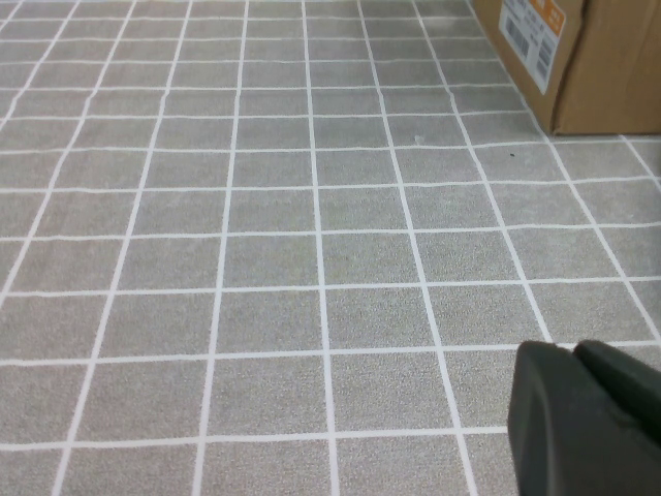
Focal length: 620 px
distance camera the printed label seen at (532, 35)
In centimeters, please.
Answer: 41.9 centimeters from the camera.
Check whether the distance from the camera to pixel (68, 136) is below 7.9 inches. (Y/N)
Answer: N.
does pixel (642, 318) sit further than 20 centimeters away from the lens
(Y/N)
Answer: Y.
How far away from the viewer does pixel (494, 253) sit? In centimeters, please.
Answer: Estimated at 32.1 centimeters.
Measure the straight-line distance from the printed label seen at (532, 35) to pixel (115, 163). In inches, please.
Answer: Estimated: 11.1 inches.
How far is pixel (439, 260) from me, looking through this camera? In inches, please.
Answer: I'd say 12.5 inches.
